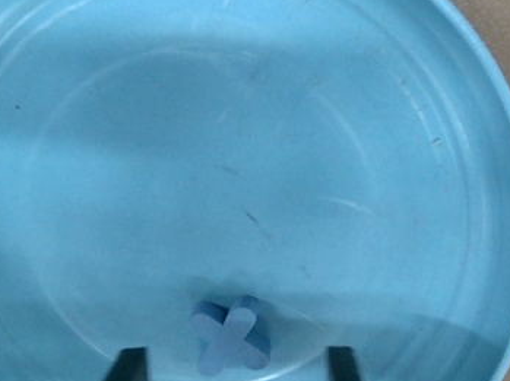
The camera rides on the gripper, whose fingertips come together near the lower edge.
Question: How far must the fingertips go to be at the blue plate at column 164, row 97? Report lengths in mm.
Answer: 86 millimeters

